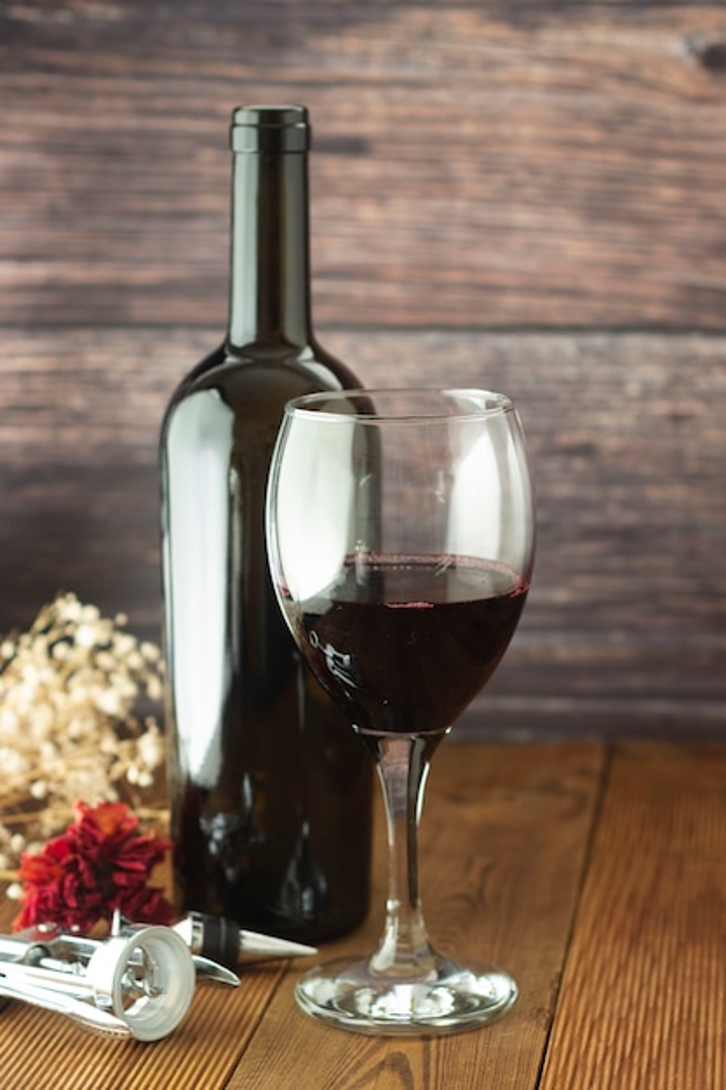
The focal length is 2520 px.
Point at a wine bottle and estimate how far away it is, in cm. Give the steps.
Location: (223, 594)
Edges: (244, 107), (258, 928)
Size in the image = √((258 - 244)² + (928 - 107)²) = 821 px
Actual size ≈ 29.2 cm
Distance = focal length × actual size / size in the image = 2520 × 29.2 / 821 = 89.6 cm
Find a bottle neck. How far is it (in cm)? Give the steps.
Location: (270, 251)
Edges: (268, 350), (270, 152)
Size in the image = √((270 - 268)² + (350 - 152)²) = 198 px
Actual size ≈ 7.0 cm
Distance = focal length × actual size / size in the image = 2520 × 7.0 / 198 = 89.1 cm
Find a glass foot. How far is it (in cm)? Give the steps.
Location: (404, 998)
Edges: (296, 996), (514, 1000)
Size in the image = √((514 - 296)² + (1000 - 996)²) = 218 px
Actual size ≈ 7.2 cm
Distance = focal length × actual size / size in the image = 2520 × 7.2 / 218 = 83.2 cm
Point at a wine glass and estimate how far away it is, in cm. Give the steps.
Location: (403, 636)
Edges: (397, 390), (408, 1033)
Size in the image = √((408 - 397)² + (1033 - 390)²) = 643 px
Actual size ≈ 20.7 cm
Distance = focal length × actual size / size in the image = 2520 × 20.7 / 643 = 81.1 cm
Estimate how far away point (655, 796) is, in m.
1.083
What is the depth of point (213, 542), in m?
0.888
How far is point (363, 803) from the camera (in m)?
0.924
